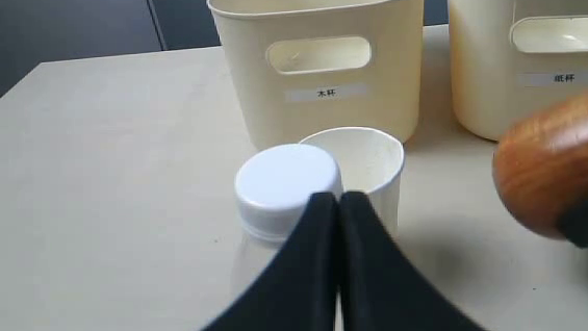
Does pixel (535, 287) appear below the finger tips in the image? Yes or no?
yes
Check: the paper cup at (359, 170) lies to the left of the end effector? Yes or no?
no
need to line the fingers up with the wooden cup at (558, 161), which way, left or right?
right
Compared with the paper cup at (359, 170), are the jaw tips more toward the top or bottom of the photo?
bottom
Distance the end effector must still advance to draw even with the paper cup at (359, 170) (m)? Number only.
0.204
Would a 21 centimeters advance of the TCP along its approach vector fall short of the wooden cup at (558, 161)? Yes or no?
no
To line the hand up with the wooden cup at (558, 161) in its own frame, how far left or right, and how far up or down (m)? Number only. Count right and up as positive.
(0.116, -0.054)
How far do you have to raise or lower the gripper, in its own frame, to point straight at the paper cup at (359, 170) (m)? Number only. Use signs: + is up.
-0.097
